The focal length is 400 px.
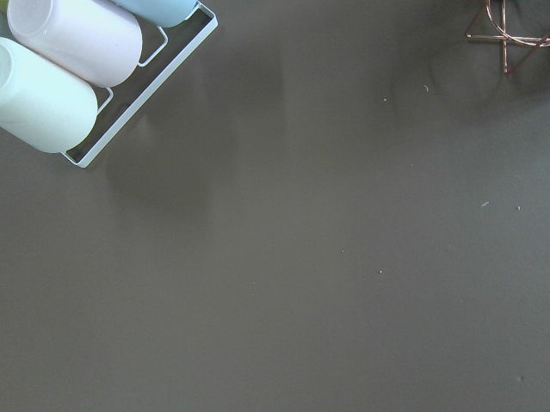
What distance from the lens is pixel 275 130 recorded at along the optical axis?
0.435m

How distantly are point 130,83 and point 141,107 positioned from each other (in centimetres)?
3.1

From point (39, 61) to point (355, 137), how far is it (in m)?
0.296

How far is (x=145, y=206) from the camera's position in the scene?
16.97 inches

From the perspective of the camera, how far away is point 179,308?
40.9 centimetres

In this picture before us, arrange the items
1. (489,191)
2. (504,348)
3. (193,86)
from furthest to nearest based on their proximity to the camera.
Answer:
(193,86) > (489,191) > (504,348)

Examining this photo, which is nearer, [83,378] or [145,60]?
[83,378]

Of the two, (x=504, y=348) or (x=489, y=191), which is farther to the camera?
(x=489, y=191)

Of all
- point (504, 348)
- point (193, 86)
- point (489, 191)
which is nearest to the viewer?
point (504, 348)

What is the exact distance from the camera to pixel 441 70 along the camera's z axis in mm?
434

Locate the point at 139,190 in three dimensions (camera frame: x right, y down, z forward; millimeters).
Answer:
(-147, -17, 435)

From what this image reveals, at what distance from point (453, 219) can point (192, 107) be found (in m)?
0.302

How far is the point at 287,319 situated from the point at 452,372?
16.4 cm

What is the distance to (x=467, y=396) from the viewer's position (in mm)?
374

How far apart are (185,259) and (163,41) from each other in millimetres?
248

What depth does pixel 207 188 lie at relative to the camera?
0.430m

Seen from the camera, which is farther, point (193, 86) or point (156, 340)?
point (193, 86)

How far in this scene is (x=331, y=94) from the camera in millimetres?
438

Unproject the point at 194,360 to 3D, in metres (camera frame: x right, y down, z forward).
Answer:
(-0.080, 0.154, 0.398)

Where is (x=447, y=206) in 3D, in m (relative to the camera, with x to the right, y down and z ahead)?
(0.175, 0.001, 0.408)

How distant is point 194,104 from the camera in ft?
1.469

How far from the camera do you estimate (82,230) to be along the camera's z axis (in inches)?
16.98

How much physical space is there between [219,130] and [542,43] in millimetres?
359
